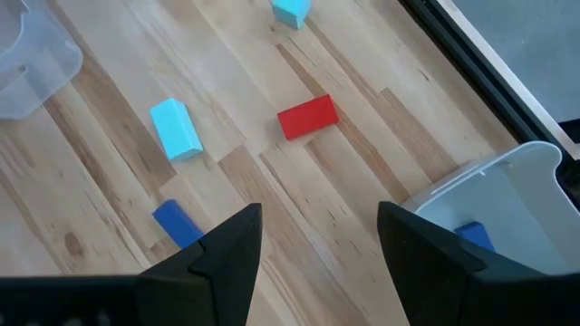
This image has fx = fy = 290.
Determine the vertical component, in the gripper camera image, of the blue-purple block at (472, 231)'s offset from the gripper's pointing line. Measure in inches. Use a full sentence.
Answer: In the wrist view, the vertical jog that puts the tool tip in line with the blue-purple block at (472, 231) is 4.5 inches down.
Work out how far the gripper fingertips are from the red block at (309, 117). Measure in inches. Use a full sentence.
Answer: The red block at (309, 117) is located 8.7 inches from the end effector's fingertips.
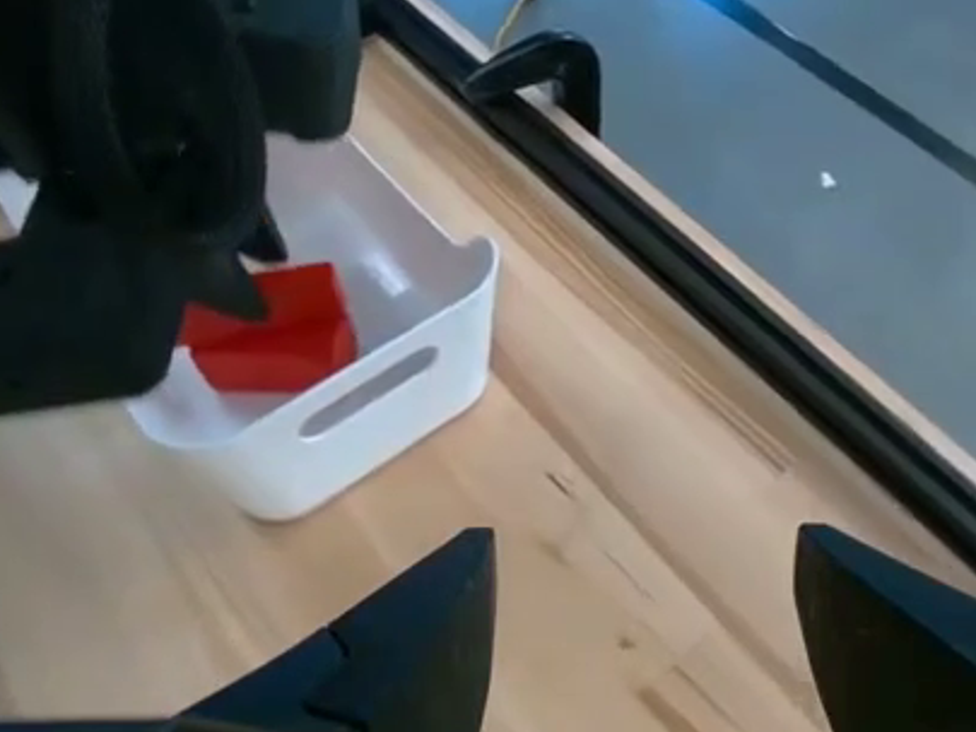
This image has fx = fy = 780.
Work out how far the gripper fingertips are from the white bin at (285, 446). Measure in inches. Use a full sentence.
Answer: The white bin at (285, 446) is located 7.9 inches from the end effector's fingertips.
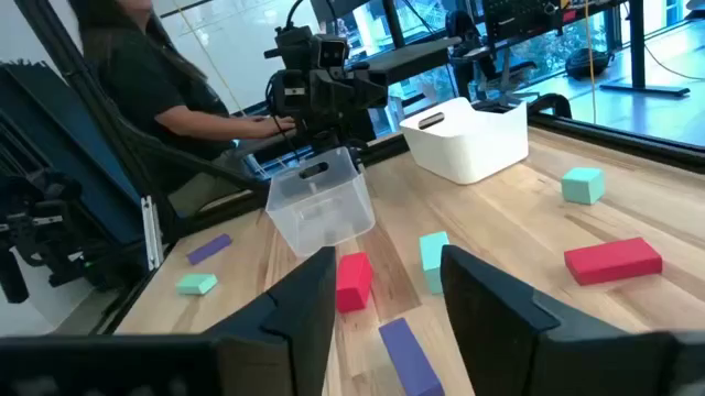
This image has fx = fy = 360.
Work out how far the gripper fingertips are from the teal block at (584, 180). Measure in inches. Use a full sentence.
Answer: The teal block at (584, 180) is located 14.0 inches from the end effector's fingertips.
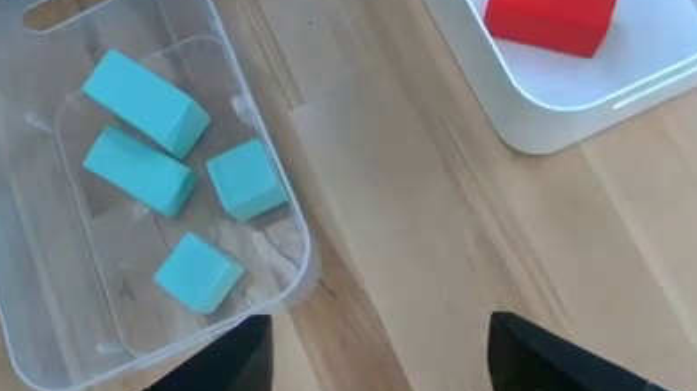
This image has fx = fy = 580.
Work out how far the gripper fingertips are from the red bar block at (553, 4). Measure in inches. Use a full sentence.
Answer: The red bar block at (553, 4) is located 9.8 inches from the end effector's fingertips.
